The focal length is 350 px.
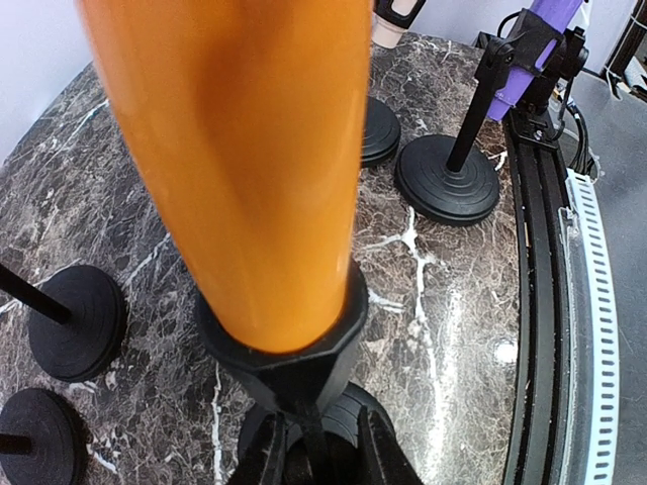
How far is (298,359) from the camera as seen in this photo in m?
0.07

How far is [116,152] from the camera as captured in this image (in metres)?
0.37

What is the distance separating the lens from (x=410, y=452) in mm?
218

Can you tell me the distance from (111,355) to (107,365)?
0.01 metres

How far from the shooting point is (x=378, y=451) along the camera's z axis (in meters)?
0.07

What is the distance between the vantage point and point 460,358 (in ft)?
0.82

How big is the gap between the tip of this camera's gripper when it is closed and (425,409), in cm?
17.7

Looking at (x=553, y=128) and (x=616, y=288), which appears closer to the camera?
(x=616, y=288)

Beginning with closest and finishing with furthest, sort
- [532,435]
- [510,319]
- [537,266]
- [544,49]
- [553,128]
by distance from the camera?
[544,49], [532,435], [510,319], [537,266], [553,128]

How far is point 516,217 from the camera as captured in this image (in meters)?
0.32

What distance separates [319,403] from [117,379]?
241 millimetres

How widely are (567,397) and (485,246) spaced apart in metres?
0.16

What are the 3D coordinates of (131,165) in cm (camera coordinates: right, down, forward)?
(-21.1, -9.1, 35.6)

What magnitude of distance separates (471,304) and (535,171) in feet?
0.66

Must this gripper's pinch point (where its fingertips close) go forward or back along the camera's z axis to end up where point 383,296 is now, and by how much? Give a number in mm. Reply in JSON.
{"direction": "forward", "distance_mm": 186}

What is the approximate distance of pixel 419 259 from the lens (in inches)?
11.62

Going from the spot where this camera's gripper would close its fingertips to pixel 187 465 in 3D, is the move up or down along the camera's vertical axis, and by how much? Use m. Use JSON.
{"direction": "down", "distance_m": 0.113}

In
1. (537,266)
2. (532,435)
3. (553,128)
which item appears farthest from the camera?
(553,128)

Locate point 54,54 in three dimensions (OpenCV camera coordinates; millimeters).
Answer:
(-466, -339, 431)

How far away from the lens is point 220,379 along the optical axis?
0.809 ft

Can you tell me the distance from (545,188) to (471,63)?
0.828ft

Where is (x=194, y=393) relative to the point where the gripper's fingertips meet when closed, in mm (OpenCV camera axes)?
(-96, 62, 149)

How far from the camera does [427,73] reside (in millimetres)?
435

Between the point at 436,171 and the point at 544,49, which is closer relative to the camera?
the point at 544,49

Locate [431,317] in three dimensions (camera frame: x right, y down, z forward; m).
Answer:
(0.095, 0.060, 0.269)

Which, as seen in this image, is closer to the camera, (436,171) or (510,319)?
(510,319)

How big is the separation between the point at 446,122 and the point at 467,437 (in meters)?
0.34
